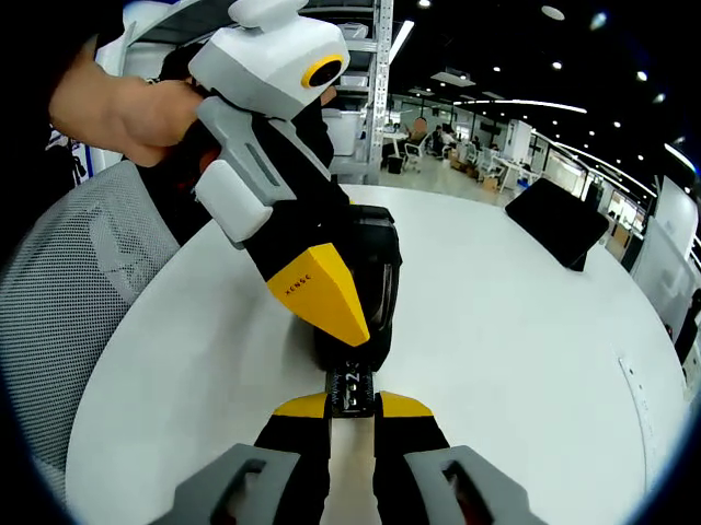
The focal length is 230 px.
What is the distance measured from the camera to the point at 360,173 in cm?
98.5

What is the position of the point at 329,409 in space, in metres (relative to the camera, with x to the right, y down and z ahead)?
(-0.011, 0.058, 0.090)

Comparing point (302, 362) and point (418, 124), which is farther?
point (418, 124)

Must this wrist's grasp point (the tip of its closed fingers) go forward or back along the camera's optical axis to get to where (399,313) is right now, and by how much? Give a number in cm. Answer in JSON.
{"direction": "forward", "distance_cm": 6.9}

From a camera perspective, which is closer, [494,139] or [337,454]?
[337,454]

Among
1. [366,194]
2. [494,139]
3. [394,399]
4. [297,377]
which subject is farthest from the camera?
[494,139]

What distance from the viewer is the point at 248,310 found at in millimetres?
185

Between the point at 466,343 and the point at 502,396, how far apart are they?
5.4 centimetres

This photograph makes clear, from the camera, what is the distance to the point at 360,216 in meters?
0.11

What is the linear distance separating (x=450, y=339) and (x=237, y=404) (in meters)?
0.16

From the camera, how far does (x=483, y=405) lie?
122 mm

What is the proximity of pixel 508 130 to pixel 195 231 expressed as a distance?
6416 millimetres

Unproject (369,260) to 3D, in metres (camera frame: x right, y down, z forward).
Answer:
(0.007, -0.008, 0.104)

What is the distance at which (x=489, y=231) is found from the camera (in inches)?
13.81

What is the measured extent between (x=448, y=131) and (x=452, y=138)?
29.9 cm

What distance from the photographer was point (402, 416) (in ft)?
0.26

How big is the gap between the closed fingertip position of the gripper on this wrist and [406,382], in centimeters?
3.6

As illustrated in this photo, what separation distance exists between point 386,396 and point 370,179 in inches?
40.48

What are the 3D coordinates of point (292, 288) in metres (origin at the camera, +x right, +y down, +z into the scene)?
(-0.023, 0.004, 0.085)

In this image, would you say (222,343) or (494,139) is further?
(494,139)

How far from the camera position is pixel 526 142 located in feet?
11.76

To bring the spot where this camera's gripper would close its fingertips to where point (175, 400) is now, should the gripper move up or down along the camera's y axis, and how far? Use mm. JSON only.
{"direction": "down", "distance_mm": 23}

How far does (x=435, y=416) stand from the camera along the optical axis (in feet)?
0.40

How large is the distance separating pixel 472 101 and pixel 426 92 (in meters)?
1.24

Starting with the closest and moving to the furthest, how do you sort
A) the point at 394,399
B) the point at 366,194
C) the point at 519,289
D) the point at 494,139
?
the point at 394,399 → the point at 519,289 → the point at 366,194 → the point at 494,139

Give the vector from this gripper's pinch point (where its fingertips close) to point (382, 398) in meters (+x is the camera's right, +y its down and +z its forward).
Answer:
(0.009, -0.007, -0.030)

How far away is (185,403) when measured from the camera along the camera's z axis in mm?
109
